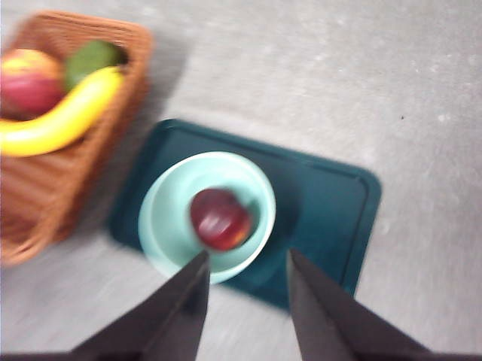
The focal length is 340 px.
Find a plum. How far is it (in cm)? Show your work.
Position in the image: (220, 218)
Edge pixels: (196, 195), (240, 244)
Size in the image = √((240 - 196)² + (244 - 195)²) = 66 px
True size ≈ 6.0 cm
Distance = focal length × true size / size in the image = 340 × 6.0 / 66 = 30.9 cm
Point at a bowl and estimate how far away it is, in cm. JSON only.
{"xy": [169, 218], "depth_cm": 33.3}
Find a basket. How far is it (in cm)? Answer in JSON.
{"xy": [45, 189], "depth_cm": 40.4}
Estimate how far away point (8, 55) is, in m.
0.397
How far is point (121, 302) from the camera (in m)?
0.349
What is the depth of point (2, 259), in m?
0.320
